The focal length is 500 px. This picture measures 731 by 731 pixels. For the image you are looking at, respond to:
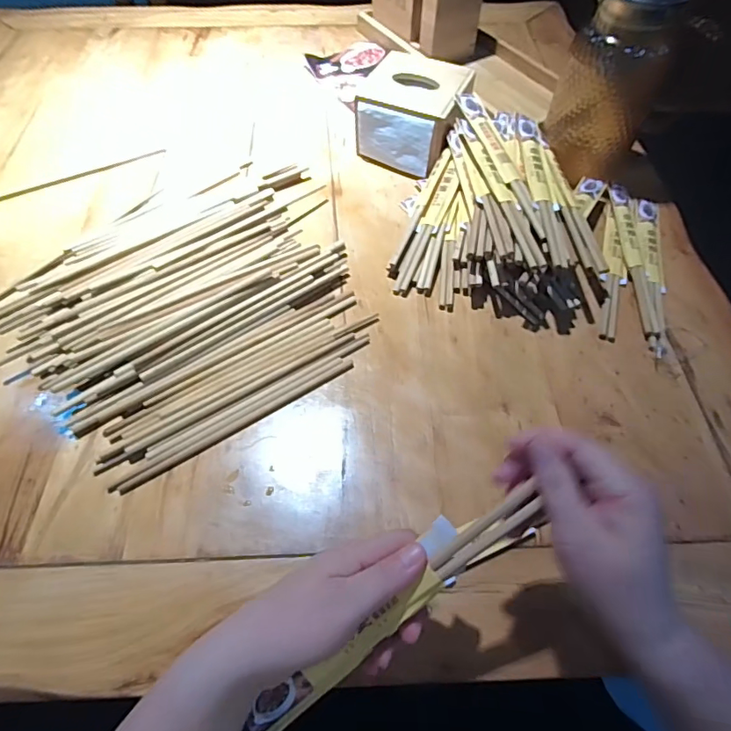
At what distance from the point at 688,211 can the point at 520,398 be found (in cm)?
141.9

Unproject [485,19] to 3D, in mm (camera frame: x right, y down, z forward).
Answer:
(229, -660, 949)

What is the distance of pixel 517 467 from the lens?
30.2 cm

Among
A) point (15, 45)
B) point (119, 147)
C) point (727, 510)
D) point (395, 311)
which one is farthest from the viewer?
point (15, 45)

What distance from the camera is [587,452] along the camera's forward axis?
0.281 meters

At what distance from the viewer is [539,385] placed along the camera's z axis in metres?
0.492

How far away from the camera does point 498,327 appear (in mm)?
533

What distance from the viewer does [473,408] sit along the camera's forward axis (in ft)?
1.562

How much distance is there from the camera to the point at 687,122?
1.520 metres

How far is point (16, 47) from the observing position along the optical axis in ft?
2.876

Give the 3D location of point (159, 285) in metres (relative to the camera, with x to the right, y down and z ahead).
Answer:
(-0.212, -0.082, 0.513)

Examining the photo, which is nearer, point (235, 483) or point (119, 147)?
point (235, 483)

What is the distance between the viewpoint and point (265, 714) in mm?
303

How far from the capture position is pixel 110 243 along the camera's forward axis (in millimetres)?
580

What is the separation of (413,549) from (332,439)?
0.171m

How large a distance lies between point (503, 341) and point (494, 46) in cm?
60.8

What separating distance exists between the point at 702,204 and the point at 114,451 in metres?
1.684

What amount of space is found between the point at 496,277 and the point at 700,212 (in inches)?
53.35

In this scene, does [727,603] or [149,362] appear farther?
[149,362]

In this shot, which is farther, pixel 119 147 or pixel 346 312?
pixel 119 147

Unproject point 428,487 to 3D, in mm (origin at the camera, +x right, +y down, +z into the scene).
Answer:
(54, 105, 431)

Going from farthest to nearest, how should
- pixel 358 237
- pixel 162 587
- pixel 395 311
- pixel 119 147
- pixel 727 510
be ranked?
pixel 119 147, pixel 358 237, pixel 395 311, pixel 727 510, pixel 162 587

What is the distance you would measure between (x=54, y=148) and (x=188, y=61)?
291 millimetres
